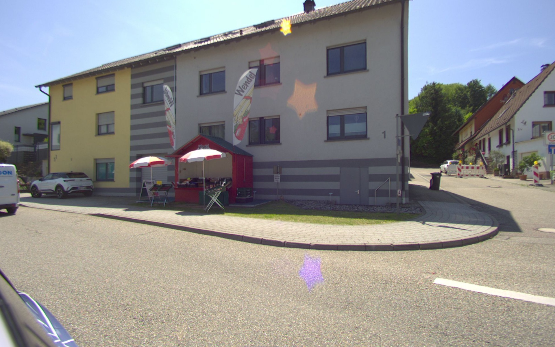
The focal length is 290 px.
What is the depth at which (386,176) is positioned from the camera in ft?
37.5

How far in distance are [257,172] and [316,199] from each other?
308 cm

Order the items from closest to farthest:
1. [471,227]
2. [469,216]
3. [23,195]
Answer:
[471,227] → [469,216] → [23,195]

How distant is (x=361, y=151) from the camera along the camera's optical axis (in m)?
11.9

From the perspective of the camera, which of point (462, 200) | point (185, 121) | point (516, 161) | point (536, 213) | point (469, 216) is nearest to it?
point (469, 216)

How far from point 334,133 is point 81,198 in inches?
612

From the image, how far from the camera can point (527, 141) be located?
22.8m

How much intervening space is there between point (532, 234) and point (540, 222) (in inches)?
81.0

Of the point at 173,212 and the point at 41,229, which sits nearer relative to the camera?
the point at 41,229

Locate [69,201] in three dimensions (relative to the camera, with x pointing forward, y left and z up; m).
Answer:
(15.72, 11.11, -1.53)

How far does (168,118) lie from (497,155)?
95.0 ft

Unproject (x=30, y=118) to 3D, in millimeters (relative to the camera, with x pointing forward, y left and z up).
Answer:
(35096, 29509, 6344)

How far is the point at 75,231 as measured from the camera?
25.7 feet

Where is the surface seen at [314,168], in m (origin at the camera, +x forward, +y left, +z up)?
(12.64, -1.80, 0.18)

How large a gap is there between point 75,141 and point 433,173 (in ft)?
74.6

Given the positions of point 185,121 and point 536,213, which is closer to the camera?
point 536,213

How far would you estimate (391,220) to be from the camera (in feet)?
25.8

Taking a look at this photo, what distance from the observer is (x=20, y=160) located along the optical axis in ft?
92.0

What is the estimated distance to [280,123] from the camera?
15837 mm

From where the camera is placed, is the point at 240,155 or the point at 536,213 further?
the point at 240,155

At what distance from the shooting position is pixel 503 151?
1069 inches

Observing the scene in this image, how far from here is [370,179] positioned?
11683 mm

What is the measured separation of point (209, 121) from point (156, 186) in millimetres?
4154
